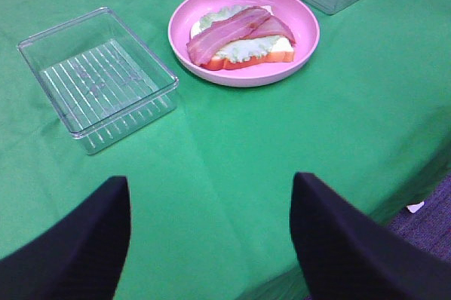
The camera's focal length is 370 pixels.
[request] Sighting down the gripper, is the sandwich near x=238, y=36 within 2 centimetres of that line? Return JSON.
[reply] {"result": false}
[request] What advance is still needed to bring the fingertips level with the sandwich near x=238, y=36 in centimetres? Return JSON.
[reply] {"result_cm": 40.6}
